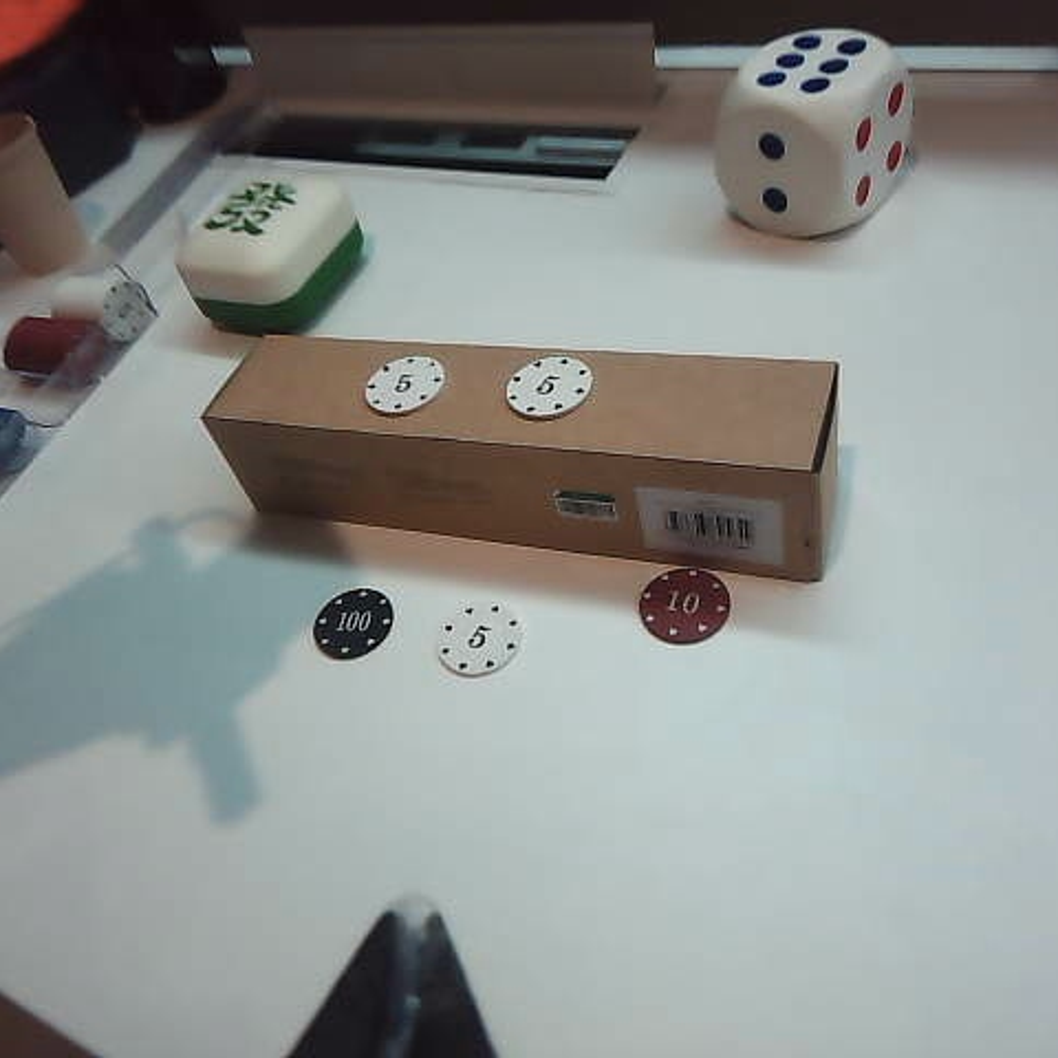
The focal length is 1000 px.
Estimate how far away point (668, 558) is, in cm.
44.4
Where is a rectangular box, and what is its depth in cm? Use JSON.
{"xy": [525, 450], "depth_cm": 42.4}
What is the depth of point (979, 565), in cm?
41.0
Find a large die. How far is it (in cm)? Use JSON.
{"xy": [812, 131], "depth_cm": 52.1}
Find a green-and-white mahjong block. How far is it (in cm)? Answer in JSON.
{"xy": [272, 241], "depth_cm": 59.9}
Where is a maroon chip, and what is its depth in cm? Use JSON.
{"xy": [684, 607], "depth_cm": 42.9}
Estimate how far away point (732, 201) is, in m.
0.589
